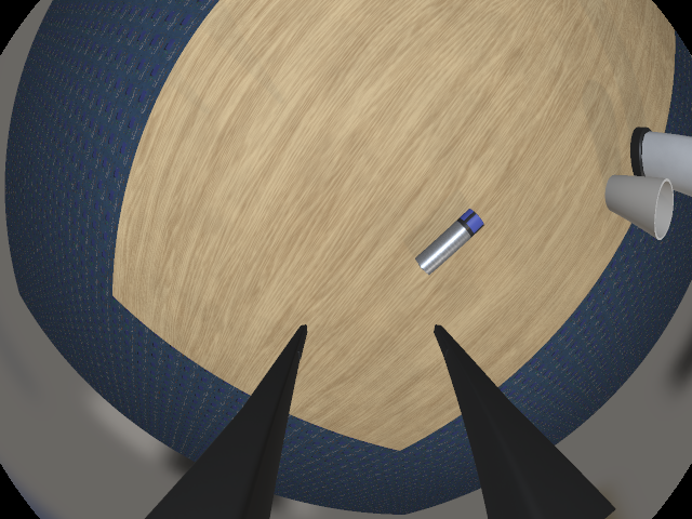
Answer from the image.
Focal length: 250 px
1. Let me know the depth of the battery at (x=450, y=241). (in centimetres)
~20.6 cm
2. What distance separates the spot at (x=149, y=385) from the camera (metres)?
~1.651 m
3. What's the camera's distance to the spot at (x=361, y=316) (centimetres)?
~26.1 cm
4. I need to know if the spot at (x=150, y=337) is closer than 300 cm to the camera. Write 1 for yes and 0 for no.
1
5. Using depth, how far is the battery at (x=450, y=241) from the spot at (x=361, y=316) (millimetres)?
~120 mm
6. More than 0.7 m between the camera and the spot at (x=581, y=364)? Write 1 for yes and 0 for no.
1
